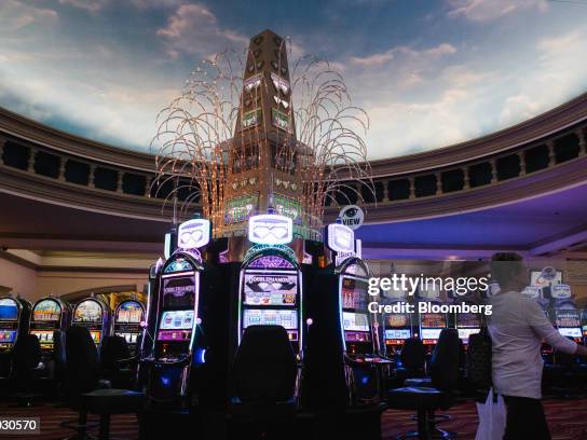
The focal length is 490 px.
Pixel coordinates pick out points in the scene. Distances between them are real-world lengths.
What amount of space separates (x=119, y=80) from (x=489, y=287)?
779cm

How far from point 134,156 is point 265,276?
22.6ft

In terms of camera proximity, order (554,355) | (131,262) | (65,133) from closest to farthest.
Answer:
(554,355)
(65,133)
(131,262)

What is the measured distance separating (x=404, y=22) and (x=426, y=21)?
0.39 metres

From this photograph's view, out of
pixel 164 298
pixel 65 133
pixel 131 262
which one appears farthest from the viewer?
pixel 131 262

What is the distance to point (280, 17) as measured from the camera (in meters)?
8.76

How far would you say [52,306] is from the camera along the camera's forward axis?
25.4ft

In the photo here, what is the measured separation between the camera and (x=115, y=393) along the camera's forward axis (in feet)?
10.7

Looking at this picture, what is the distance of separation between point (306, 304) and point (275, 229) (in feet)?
2.31

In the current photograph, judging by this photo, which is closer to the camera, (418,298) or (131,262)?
(418,298)

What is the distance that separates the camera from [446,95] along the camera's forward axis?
32.5 ft

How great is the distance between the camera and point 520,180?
858cm

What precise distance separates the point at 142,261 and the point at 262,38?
335 inches

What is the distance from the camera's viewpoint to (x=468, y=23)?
27.8 feet

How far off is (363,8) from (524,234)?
5.89 meters

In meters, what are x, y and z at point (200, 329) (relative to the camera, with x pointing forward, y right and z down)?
(3.90, -0.74, 0.87)

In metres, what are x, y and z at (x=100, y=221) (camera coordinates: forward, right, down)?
(9.65, -3.77, 0.03)

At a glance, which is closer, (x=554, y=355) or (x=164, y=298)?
(x=164, y=298)

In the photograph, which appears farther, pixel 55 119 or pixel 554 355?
pixel 55 119

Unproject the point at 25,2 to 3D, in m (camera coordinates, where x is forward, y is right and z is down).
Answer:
(7.79, -4.23, -3.43)

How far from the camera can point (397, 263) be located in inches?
441

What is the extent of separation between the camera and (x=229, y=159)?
233 inches

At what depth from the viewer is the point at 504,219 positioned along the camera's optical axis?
9.61 metres
